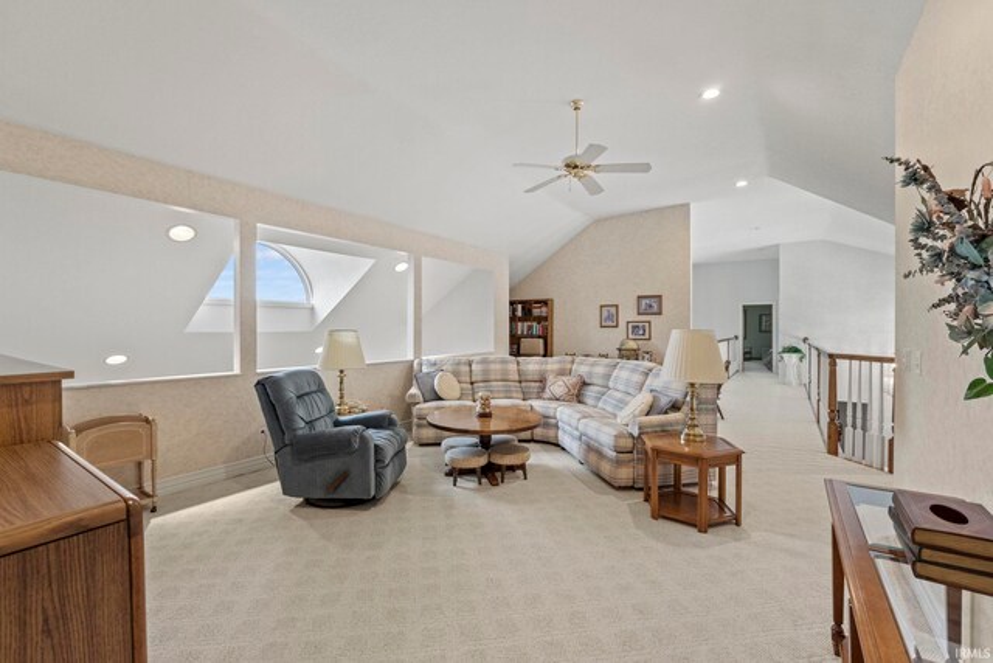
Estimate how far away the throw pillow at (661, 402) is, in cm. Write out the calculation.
Opposite edges: (651, 404), (678, 404)
Real size ≈ 22.3 cm
Size in the image = 678 − 651 = 27 px
Focal length ≈ 450 px
Distance = focal length × real size / size in the image = 450 × 22.3 / 27 = 371.7 cm
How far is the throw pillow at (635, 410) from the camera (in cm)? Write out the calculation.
Opposite edges: (651, 393), (622, 424)
Real size ≈ 36.2 cm
Size in the image = √((651 − 622)² + (424 − 393)²) = 42 px
Distance = focal length × real size / size in the image = 450 × 36.2 / 42 = 387.9 cm
